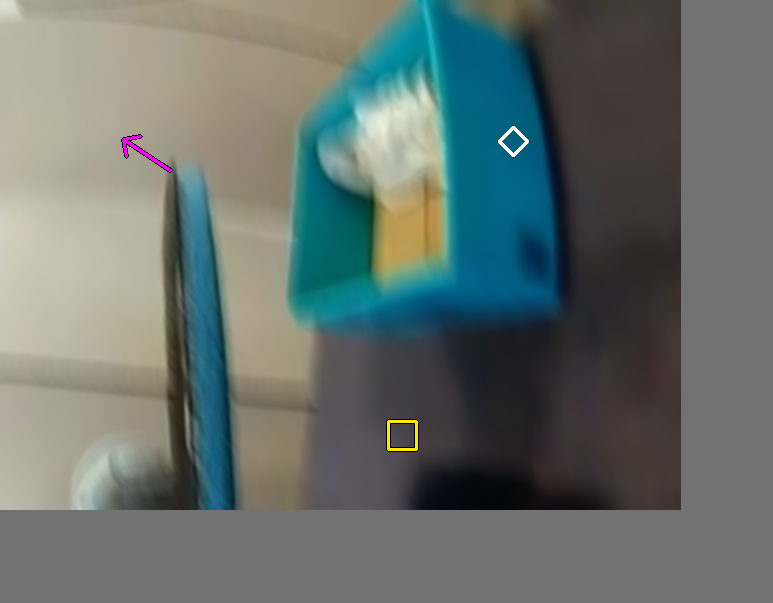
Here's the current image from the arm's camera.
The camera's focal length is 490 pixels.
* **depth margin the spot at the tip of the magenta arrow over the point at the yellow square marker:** 43.7 inches
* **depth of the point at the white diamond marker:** 17.4 inches
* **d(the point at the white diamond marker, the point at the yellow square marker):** 15.5 inches
